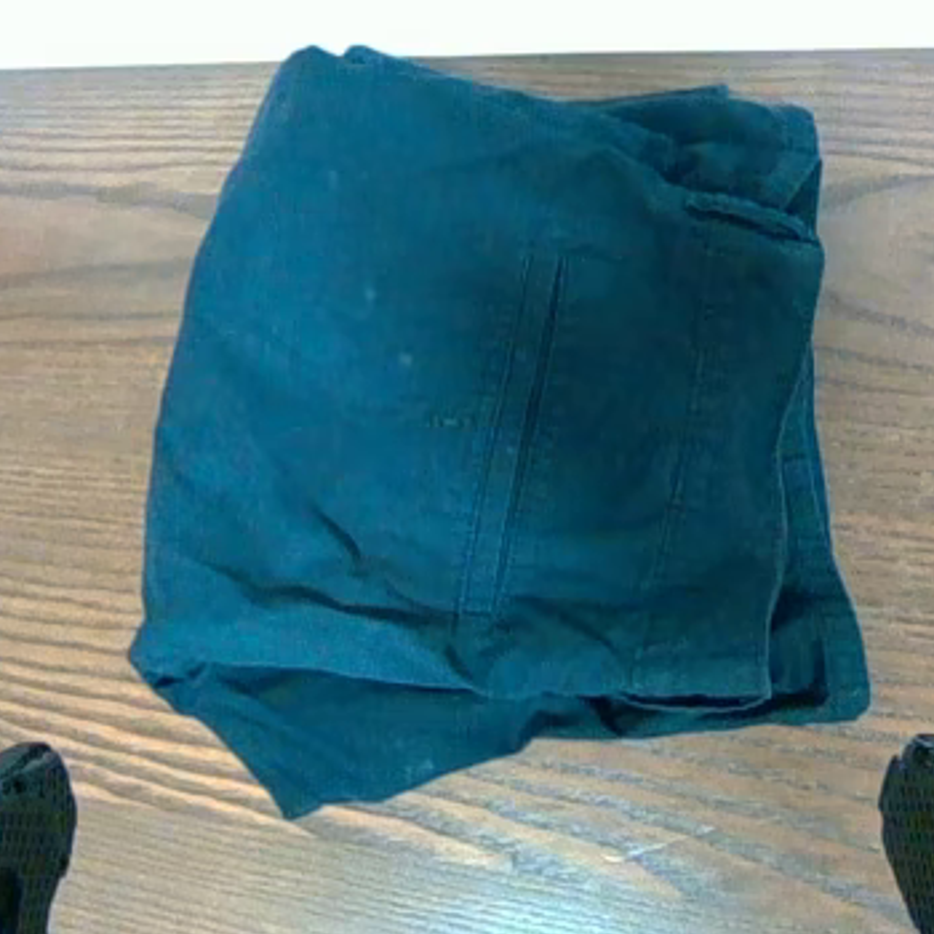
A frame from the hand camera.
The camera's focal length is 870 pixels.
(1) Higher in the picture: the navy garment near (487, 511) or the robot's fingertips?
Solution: the navy garment near (487, 511)
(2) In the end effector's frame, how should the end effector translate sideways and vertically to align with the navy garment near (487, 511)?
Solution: right by 3 millimeters and down by 76 millimeters
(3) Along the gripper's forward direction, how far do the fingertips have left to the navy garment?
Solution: 209 millimeters
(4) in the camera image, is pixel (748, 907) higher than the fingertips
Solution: no
